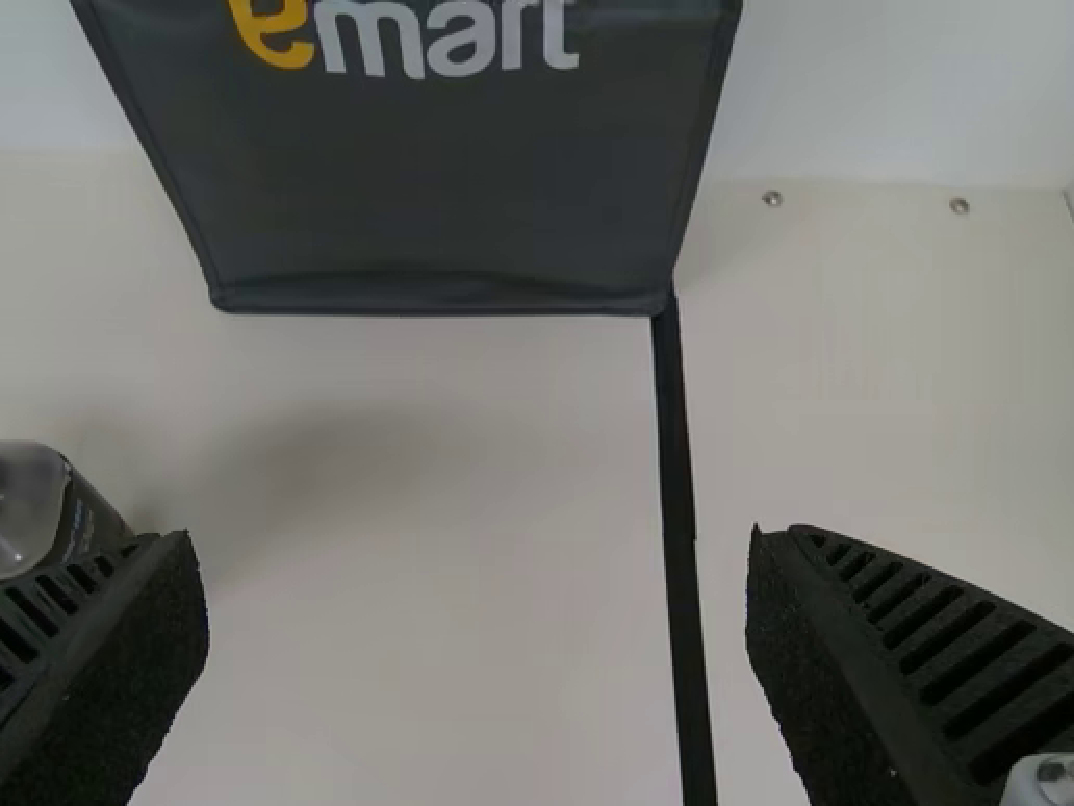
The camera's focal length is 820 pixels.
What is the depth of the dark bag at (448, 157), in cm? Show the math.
Physical size ≈ 28.7 cm
Edge pixels: (150, 157), (702, 157)
Size in the image = 702 - 150 = 552 px
Distance from the camera = focal length · physical size / size in the image = 820 · 28.7 / 552 = 42.6 cm
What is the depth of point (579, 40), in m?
0.35
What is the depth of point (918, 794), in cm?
6.8
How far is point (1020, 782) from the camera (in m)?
0.06
